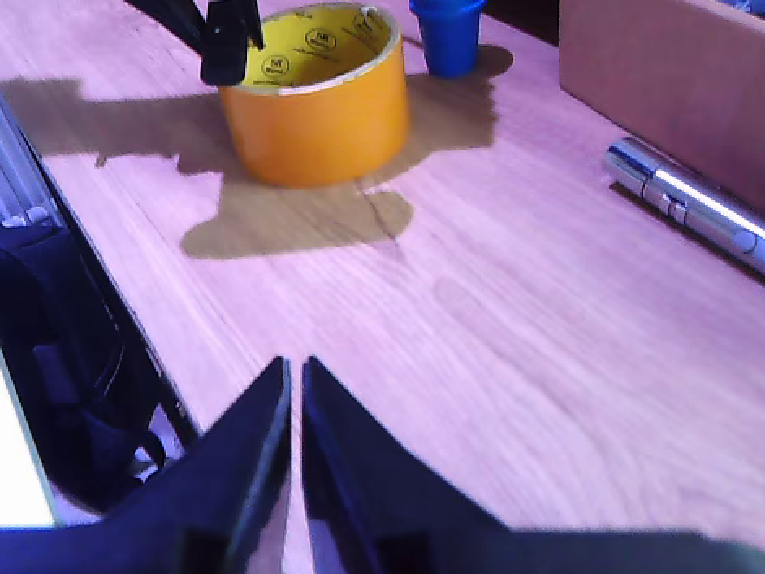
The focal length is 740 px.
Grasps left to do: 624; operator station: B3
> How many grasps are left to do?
624 grasps
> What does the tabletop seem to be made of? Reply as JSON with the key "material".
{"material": "wood"}
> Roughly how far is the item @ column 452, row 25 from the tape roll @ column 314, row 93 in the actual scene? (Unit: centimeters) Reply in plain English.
My estimate is 9.9 centimetres.
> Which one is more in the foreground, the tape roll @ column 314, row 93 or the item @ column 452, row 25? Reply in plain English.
It looks like the tape roll is nearer.
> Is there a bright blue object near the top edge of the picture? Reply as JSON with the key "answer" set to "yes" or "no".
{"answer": "yes"}
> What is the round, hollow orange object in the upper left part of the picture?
It is a roll of tape.
